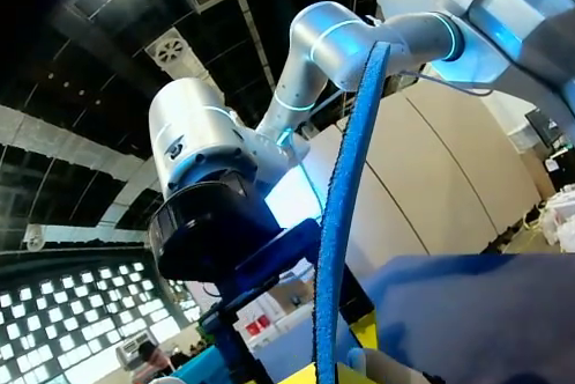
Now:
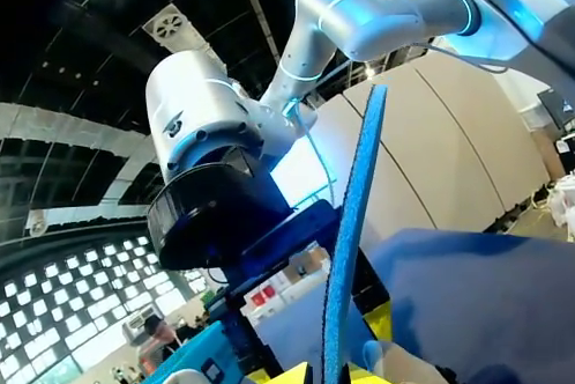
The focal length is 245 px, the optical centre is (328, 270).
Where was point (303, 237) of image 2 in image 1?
[292, 253]
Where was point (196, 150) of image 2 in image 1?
[195, 172]
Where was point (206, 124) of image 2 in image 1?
[204, 148]
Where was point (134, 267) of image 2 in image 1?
[129, 293]
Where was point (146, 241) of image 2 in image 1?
[141, 267]
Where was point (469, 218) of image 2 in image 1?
[461, 243]
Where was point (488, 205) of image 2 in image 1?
[481, 229]
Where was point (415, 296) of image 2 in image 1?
[407, 320]
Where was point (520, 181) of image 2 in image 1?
[511, 202]
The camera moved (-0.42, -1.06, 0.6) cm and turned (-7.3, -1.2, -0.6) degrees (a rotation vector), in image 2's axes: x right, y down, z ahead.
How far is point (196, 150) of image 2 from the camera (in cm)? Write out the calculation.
Same point in image 1: (195, 172)
Lens distortion: too large to triangulate
Estimated depth ~ 15.2 cm
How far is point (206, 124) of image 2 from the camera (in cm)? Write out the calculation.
Same point in image 1: (204, 148)
Lens distortion: too large to triangulate
Estimated depth ~ 14.4 cm
